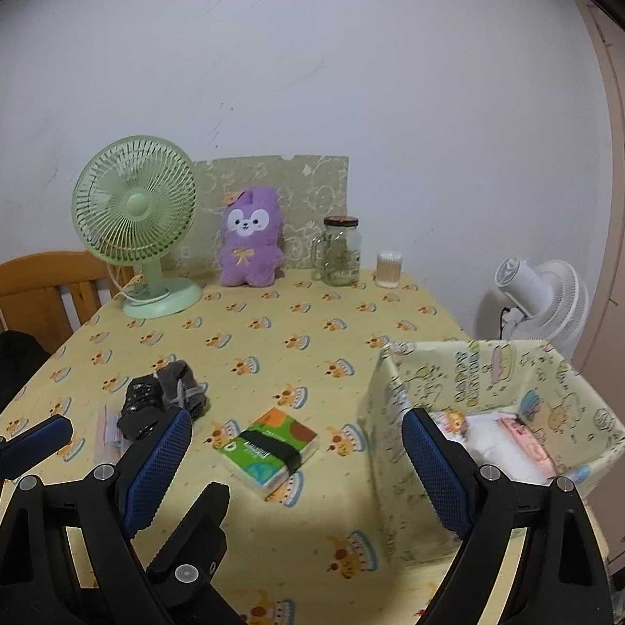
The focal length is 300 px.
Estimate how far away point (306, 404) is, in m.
0.315
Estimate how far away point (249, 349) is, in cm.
41.3
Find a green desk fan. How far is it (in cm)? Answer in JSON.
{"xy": [136, 193], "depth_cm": 36.6}
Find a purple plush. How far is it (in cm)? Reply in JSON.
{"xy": [251, 256], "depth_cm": 59.2}
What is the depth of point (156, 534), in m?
0.175
